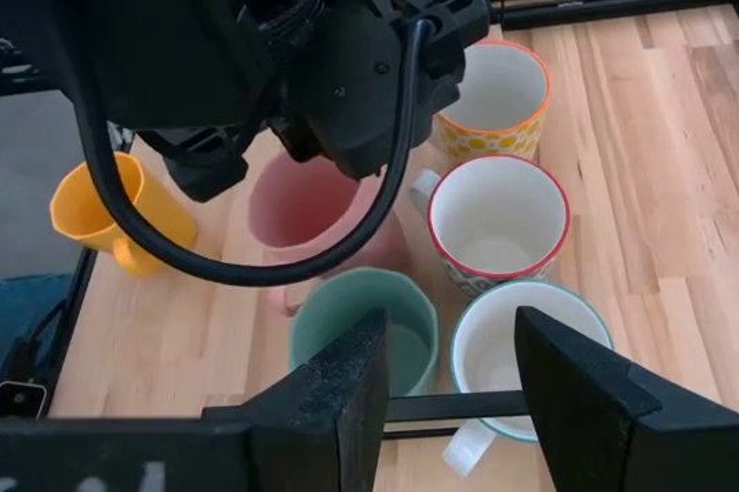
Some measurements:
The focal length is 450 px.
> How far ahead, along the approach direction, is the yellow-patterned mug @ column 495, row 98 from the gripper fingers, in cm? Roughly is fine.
~27 centimetres.
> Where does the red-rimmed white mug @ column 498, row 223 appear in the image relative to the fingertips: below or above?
Above.
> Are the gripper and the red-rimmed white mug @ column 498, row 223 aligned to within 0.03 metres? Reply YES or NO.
NO.
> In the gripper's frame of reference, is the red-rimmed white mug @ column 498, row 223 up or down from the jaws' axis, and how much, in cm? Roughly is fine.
Down by 5 centimetres.
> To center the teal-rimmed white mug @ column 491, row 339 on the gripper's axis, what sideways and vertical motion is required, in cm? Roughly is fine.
Right by 3 centimetres; down by 8 centimetres.
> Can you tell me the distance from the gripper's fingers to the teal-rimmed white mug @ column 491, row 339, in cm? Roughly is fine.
~15 centimetres.
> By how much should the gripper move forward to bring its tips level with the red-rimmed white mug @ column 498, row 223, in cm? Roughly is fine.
~24 centimetres.
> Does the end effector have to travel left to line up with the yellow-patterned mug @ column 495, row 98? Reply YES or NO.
NO.
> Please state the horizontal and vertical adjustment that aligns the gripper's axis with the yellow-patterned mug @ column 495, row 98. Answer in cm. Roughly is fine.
Right by 5 centimetres; up by 4 centimetres.
